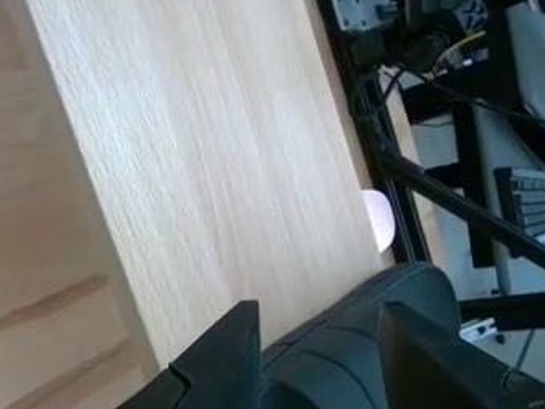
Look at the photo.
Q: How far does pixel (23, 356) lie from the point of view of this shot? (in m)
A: 0.302 meters
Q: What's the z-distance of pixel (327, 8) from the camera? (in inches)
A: 26.4 inches
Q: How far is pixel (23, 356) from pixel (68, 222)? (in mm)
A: 89 millimeters
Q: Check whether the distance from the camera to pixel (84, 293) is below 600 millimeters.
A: yes
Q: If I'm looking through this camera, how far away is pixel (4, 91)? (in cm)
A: 32.8 centimeters
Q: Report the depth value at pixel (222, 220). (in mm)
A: 239 millimeters
